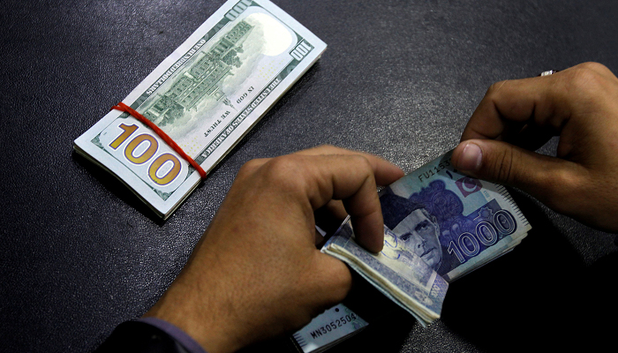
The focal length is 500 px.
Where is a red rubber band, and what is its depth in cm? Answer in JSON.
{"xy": [161, 136], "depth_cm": 29.4}
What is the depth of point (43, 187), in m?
0.28
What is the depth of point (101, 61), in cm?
31.0
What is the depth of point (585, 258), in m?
0.29
